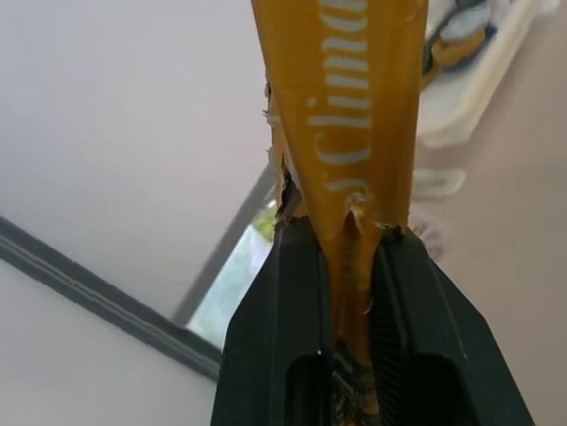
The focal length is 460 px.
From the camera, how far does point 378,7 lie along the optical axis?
6.4cm

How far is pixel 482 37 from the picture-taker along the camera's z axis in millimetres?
588

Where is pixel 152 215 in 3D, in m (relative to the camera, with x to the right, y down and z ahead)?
(-0.204, 0.003, 0.708)

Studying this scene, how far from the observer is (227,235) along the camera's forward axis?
0.766 m

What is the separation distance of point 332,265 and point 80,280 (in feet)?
2.114

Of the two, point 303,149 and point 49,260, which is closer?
point 303,149

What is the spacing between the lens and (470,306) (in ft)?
0.222

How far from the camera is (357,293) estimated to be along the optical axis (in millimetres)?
77

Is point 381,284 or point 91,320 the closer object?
point 381,284

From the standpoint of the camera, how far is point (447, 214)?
1.817ft

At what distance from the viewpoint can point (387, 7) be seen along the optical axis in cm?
6.4

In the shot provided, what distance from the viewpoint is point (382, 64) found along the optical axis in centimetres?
6.7

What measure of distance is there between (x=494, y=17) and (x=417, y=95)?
2.050ft

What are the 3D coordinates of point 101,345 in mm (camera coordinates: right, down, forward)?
(-251, 182, 634)

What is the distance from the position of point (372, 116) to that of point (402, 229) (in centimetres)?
2.0

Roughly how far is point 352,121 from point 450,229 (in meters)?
0.509

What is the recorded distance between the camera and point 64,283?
2.063 feet

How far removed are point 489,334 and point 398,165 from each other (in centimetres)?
2.9

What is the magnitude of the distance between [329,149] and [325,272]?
0.019m

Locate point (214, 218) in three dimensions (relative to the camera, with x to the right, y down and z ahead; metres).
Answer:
(-0.115, 0.009, 0.759)

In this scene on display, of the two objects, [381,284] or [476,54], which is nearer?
[381,284]
